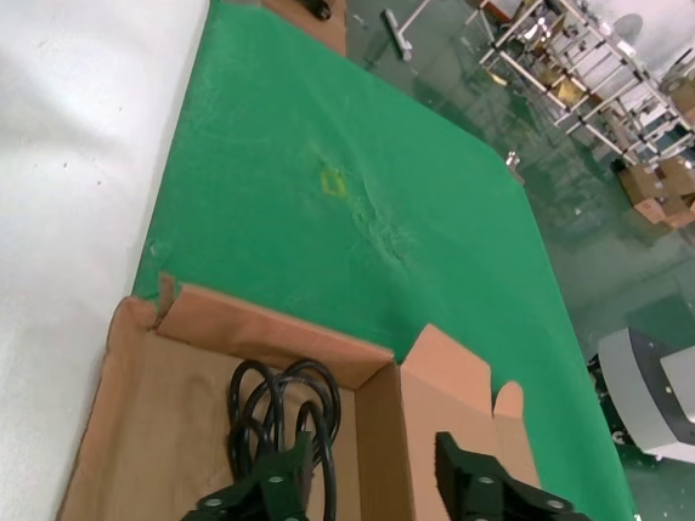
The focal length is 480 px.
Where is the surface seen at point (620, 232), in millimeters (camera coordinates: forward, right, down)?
(3731, 2137, -218)

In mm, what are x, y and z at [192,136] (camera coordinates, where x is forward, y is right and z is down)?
(450, -146, -117)

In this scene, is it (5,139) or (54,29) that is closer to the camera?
(5,139)

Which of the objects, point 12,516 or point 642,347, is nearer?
point 12,516

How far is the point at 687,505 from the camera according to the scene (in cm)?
211.2

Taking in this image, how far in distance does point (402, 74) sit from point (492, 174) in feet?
8.095

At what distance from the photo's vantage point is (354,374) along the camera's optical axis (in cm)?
38.1

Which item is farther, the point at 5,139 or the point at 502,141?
the point at 502,141

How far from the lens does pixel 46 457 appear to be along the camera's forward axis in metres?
0.256

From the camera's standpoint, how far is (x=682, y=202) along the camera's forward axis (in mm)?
4379

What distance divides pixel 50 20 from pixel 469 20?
15.647 ft

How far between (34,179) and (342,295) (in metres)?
0.262

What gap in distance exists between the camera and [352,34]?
2972 millimetres

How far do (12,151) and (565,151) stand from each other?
14.280ft

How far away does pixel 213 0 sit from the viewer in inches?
23.96

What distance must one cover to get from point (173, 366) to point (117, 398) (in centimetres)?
5.3

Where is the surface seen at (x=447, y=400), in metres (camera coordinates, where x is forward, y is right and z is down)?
(0.422, 0.089, 0.125)

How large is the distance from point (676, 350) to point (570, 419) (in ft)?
7.009

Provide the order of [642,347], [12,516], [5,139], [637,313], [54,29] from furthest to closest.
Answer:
[637,313]
[642,347]
[54,29]
[5,139]
[12,516]

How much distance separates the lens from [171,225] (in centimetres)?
38.2

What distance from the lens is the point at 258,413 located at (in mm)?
332

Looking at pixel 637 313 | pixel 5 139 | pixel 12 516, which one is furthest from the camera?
pixel 637 313

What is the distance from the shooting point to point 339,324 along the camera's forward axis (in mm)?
425
